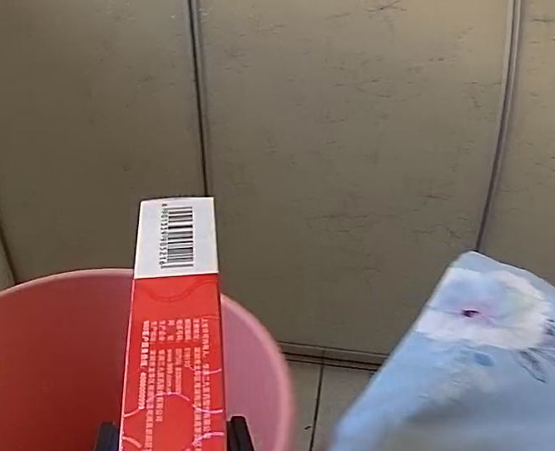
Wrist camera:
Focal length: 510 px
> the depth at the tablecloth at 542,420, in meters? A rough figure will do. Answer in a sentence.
The camera is separated from the tablecloth at 542,420 by 0.23m.
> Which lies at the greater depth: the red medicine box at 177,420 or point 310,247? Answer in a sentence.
Seen from the camera, of the red medicine box at 177,420 and point 310,247 the further one is point 310,247.
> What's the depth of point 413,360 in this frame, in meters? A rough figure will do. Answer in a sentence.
Along the camera's viewing axis, point 413,360 is 0.27m out.
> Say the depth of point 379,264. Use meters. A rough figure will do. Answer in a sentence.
The camera is separated from point 379,264 by 0.76m.
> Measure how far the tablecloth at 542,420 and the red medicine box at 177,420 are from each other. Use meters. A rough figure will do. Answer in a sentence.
A straight line from the tablecloth at 542,420 to the red medicine box at 177,420 would be 0.22m long.
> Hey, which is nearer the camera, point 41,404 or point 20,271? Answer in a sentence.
Between point 41,404 and point 20,271, the one that comes first in depth is point 41,404.
